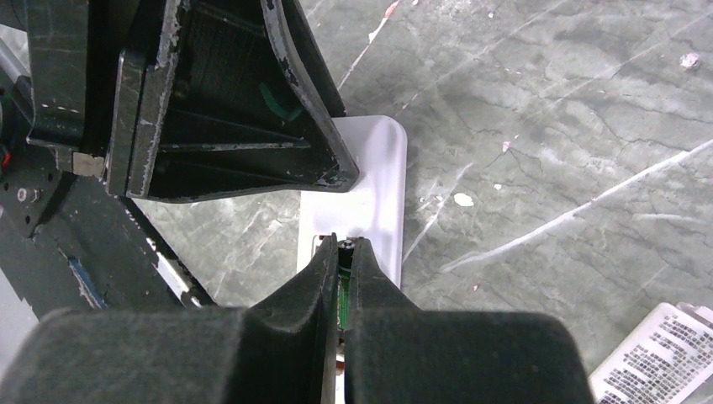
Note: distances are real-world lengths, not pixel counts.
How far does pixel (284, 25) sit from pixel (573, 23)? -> 12.3 cm or so.
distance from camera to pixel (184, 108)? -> I'd estimate 10.5 cm.
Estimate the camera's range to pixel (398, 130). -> Estimated at 16.2 cm.
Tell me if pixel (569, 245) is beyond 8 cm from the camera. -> yes
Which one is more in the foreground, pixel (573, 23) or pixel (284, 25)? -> I'd say pixel (284, 25).
